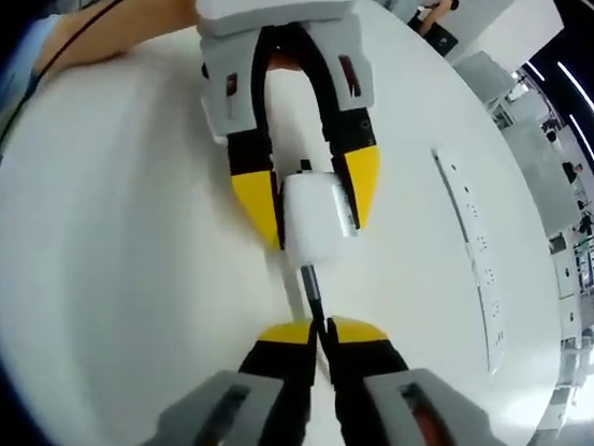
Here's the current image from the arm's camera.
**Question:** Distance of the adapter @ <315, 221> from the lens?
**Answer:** 117 mm

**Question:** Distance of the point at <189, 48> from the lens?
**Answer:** 190 mm

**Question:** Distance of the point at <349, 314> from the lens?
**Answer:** 136 mm

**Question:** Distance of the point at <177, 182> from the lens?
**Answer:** 135 mm

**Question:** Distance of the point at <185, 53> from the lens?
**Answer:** 185 mm

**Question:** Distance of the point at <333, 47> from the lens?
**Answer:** 91 mm

